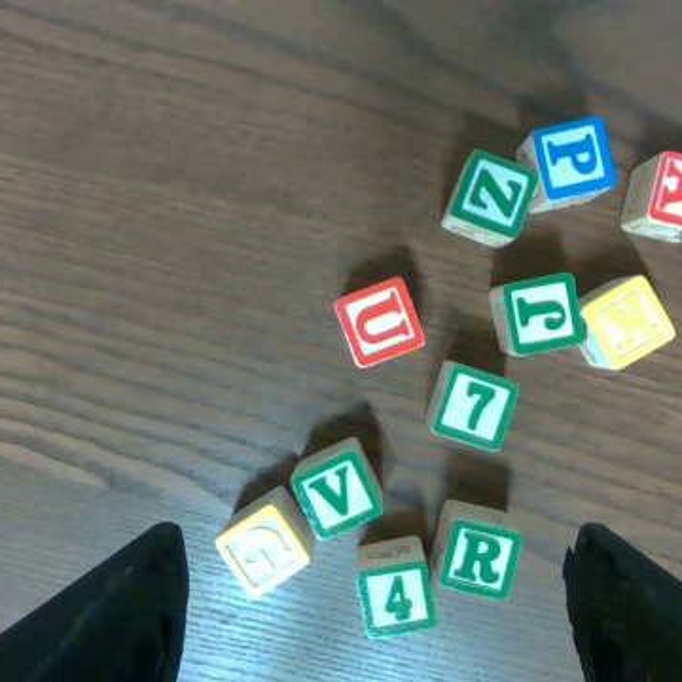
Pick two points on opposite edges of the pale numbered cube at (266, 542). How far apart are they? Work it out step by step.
Physical size: about 3.5 cm
Endpoints: (243, 507), (289, 577)
Size in the image = sqrt((289 - 243)^2 + (577 - 507)^2) = 84 px
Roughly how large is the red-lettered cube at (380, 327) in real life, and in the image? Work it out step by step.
Physical size: about 3.0 cm
Endpoints: (367, 289), (392, 357)
Size in the image = sqrt((392 - 367)^2 + (357 - 289)^2) = 72 px
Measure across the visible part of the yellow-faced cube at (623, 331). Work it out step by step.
Physical size: about 3.4 cm
Endpoints: (599, 288), (639, 359)
Size in the image = sqrt((639 - 599)^2 + (359 - 288)^2) = 81 px
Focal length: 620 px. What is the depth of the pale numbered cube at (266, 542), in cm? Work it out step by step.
Depth = focal length * physical size / size in the image = 620 * 3.5 / 84 = 25.8 cm
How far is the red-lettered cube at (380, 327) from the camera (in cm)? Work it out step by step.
Depth = focal length * physical size / size in the image = 620 * 3.0 / 72 = 25.8 cm
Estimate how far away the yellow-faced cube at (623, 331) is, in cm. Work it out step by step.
Depth = focal length * physical size / size in the image = 620 * 3.4 / 81 = 26.0 cm
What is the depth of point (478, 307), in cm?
28.4
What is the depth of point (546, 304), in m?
0.25
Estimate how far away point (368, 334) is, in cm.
25.4
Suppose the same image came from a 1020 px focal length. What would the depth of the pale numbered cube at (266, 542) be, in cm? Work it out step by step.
Depth = focal length * physical size / size in the image = 1020 * 3.5 / 84 = 42.5 cm
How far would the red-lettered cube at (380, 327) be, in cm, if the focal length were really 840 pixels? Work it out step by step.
Depth = focal length * physical size / size in the image = 840 * 3.0 / 72 = 35.0 cm
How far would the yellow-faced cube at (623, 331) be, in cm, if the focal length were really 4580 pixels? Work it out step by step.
Depth = focal length * physical size / size in the image = 4580 * 3.4 / 81 = 192.2 cm
